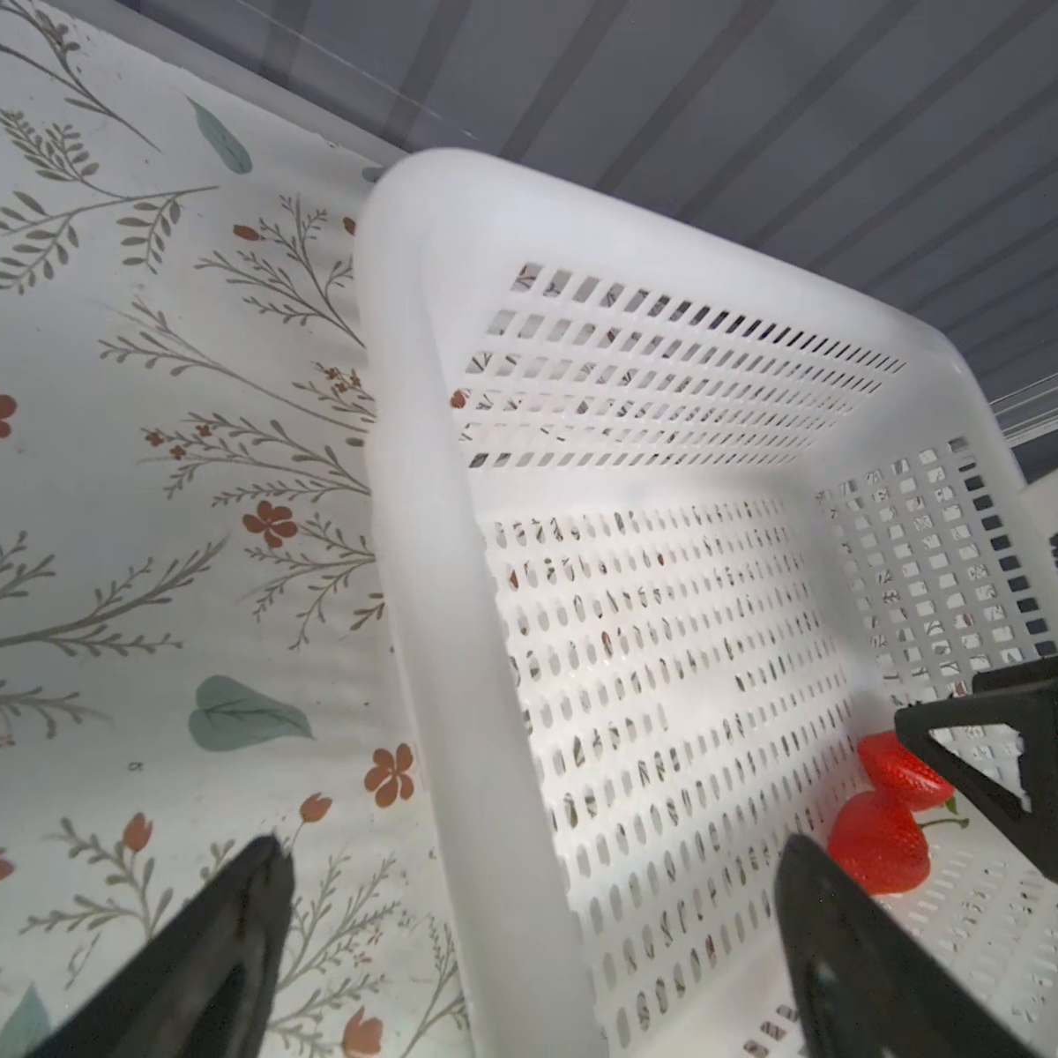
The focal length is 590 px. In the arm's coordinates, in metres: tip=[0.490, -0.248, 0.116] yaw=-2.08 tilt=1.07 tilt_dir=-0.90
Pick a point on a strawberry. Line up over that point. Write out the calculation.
Strawberry: at (896, 769)
Spot straight below the gripper: (335, 863)
Offset right in the picture ~ 0.262 m
Offset up in the picture ~ 0.036 m
Picture right, in the arm's axes = (cos(yaw), sin(yaw)) = (cos(-2.08), sin(-2.08)) = (-0.487, -0.873)
Picture up, in the arm's axes = (-sin(yaw), cos(yaw)) = (0.873, -0.487)
Move = offset right * picture right + offset up * picture up = 0.262 * (-0.487, -0.873) + 0.036 * (0.873, -0.487) = (-0.096, -0.246) m
New position = tip + move = (0.490, -0.248) + (-0.096, -0.246) = (0.394, -0.494) m
Distance to move = sqrt((-0.096)**2 + (-0.246)**2) = 0.264 m
Lined up already (within 0.02 m)? 0.264 >= 0.02, so no
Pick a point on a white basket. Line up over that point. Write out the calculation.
White basket: at (708, 545)
Spot straight below the gripper: (335, 863)
Offset right in the picture ~ 0.170 m
Offset up in the picture ~ 0.133 m
Picture right, in the arm's axes = (cos(yaw), sin(yaw)) = (cos(-2.08), sin(-2.08)) = (-0.487, -0.873)
Picture up, in the arm's axes = (-sin(yaw), cos(yaw)) = (0.873, -0.487)
Move = offset right * picture right + offset up * picture up = 0.170 * (-0.487, -0.873) + 0.133 * (0.873, -0.487) = (0.033, -0.213) m
New position = tip + move = (0.490, -0.248) + (0.033, -0.213) = (0.523, -0.461) m
Distance to move = sqrt(0.033**2 + (-0.213)**2) = 0.216 m
Lined up already (within 0.02 m)? 0.216 >= 0.02, so no
